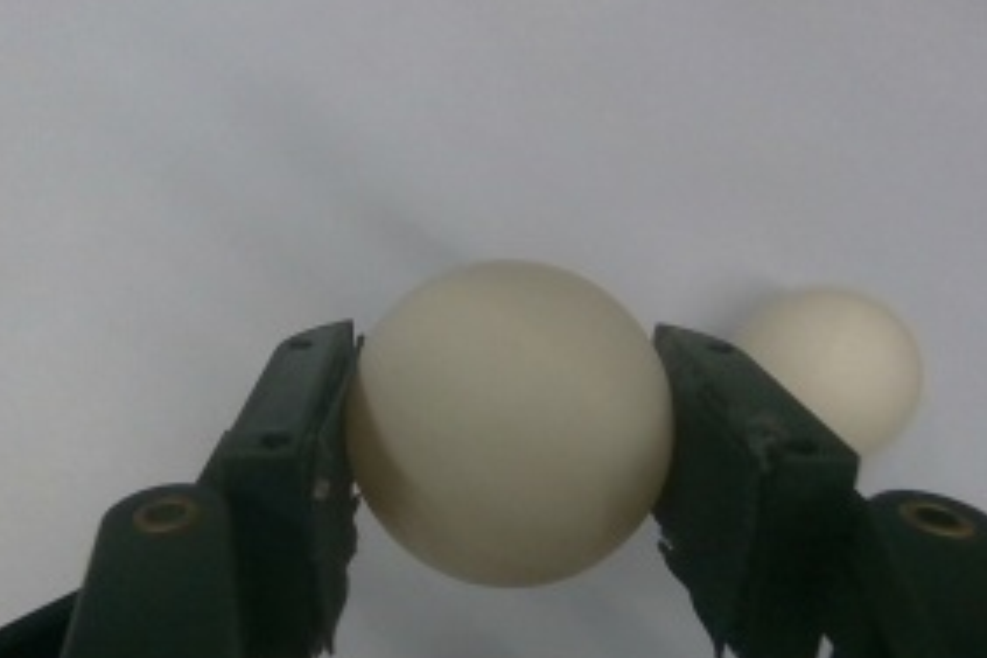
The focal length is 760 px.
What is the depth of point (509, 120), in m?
0.215
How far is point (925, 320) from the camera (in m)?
0.206
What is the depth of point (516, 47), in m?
0.225
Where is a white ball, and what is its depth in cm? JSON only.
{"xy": [827, 337], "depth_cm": 16.0}
